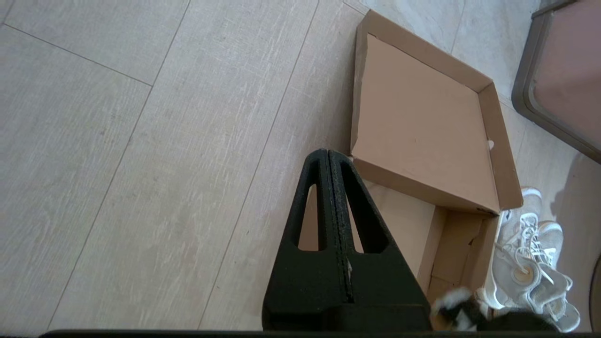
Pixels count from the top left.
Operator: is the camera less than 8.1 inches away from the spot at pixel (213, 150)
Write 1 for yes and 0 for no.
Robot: 0
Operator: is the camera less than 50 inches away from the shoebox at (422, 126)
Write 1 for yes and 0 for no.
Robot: 1
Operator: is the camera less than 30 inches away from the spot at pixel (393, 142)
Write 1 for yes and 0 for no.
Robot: 1
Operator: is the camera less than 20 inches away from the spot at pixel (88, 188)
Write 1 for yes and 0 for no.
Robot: 1
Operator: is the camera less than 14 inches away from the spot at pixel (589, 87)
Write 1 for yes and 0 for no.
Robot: 0
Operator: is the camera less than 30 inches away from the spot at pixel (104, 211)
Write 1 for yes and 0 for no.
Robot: 1
